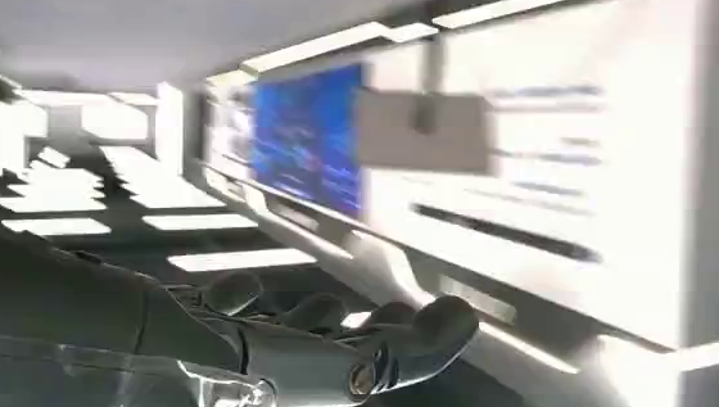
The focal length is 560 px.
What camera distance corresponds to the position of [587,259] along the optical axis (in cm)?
327.1

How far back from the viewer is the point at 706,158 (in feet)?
9.165

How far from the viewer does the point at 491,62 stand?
3872mm

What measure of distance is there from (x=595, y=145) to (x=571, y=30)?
0.696 metres

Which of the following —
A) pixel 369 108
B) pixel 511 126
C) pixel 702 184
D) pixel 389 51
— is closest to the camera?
pixel 369 108

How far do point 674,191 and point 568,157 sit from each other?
2.138ft

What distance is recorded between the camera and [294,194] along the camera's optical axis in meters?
7.087

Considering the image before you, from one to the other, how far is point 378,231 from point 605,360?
8.272 feet

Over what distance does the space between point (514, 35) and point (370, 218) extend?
2.367 metres

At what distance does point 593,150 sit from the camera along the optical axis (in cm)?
319.3

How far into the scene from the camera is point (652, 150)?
2.893 metres

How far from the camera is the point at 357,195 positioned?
567.2cm

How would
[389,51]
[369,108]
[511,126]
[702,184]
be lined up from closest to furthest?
[369,108], [702,184], [511,126], [389,51]

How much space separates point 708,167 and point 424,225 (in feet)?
7.325

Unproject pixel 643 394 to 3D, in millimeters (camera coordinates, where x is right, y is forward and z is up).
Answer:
(1459, 3014, -983)

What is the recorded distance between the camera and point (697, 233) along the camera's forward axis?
284.3 centimetres

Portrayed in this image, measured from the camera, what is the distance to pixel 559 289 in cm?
346.5

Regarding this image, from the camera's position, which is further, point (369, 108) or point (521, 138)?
point (521, 138)

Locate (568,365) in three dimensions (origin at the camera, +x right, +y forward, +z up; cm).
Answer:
(122.8, 343.4, -95.5)

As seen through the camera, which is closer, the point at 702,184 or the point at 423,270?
the point at 702,184

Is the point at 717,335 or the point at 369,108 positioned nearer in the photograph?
the point at 369,108

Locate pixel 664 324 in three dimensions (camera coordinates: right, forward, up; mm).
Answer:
(1516, 2907, -599)

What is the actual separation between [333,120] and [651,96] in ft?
11.963
